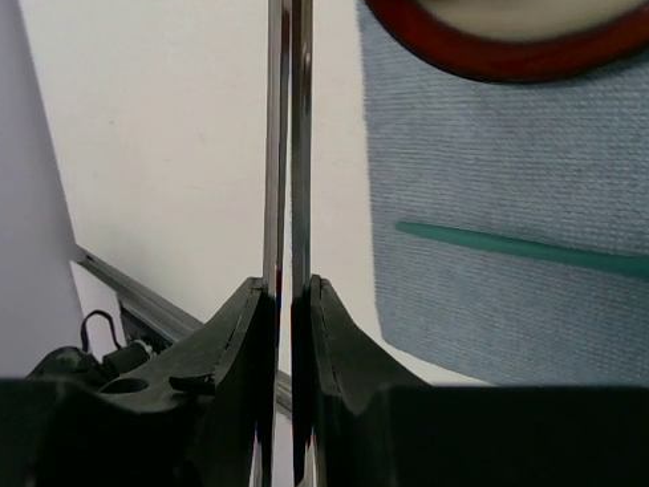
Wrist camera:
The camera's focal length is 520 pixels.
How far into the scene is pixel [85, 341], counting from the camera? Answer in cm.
approximately 87.5 centimetres
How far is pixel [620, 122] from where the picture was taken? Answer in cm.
approximately 20.6 centimetres
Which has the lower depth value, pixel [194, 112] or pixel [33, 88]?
pixel [194, 112]
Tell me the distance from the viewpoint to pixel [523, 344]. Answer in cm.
approximately 27.1 centimetres
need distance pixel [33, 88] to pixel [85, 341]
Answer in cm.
approximately 41.9 centimetres
